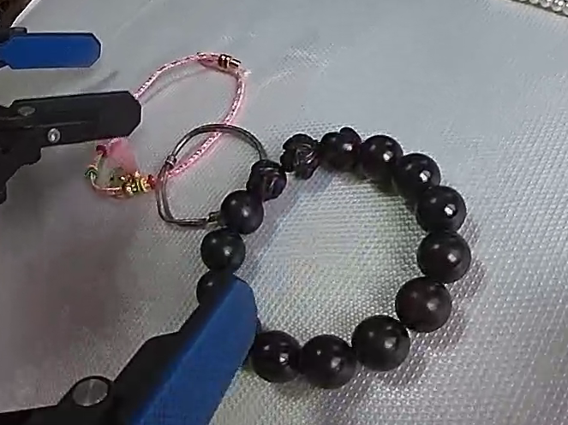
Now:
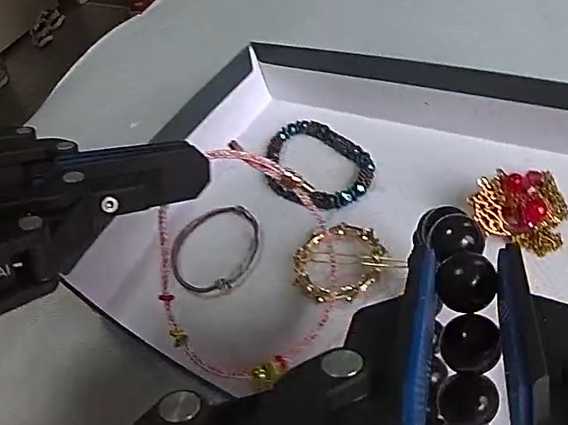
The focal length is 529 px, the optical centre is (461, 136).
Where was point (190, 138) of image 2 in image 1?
out of view
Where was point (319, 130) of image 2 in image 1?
out of view
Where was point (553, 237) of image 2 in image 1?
out of view
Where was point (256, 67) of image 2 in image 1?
out of view
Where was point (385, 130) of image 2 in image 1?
out of view
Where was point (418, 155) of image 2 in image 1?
out of view
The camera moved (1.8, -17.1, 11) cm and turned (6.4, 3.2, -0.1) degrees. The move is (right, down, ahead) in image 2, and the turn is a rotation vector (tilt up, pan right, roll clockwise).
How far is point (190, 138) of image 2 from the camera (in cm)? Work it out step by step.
In image 1: out of view, so can't triangulate
Estimated depth ≈ 24.8 cm
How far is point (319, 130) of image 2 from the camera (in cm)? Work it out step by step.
In image 1: out of view, so can't triangulate
Estimated depth ≈ 26.8 cm
